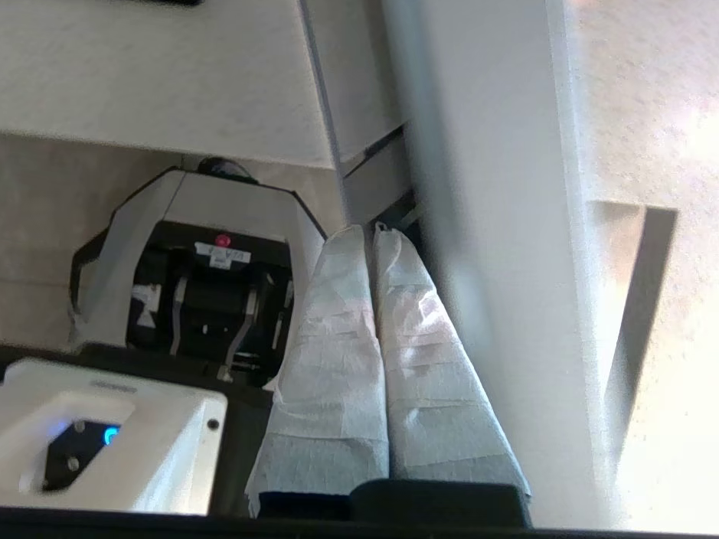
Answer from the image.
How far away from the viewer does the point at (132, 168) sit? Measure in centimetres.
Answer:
Roughly 109.1 centimetres from the viewpoint.
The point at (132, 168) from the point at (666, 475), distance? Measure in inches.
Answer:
~43.2 inches
